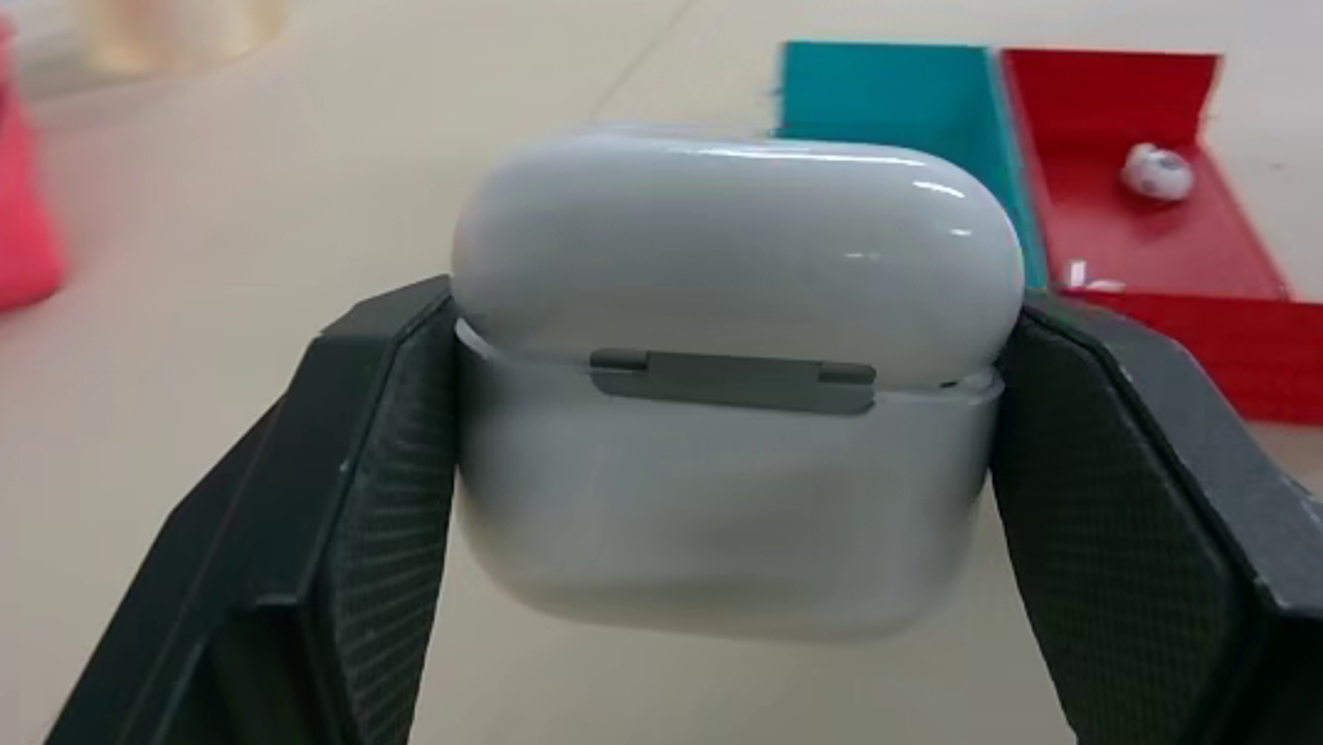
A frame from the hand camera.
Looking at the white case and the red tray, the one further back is the red tray.
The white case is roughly 4.7 centimeters across.
